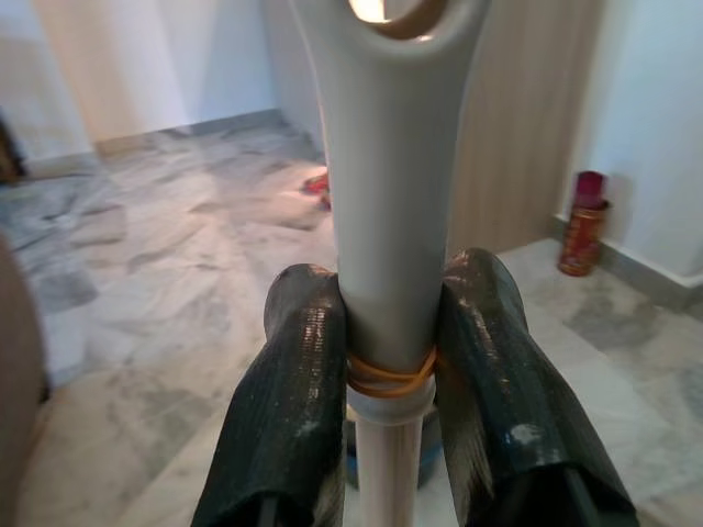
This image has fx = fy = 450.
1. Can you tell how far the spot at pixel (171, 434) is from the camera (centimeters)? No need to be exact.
100cm
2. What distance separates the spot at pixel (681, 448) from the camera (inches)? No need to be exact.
36in
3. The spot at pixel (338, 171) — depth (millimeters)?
69mm
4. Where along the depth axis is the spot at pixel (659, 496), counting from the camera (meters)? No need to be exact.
0.85m
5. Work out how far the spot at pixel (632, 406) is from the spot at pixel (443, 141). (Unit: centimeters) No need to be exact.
114cm
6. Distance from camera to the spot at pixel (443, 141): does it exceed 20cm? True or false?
False
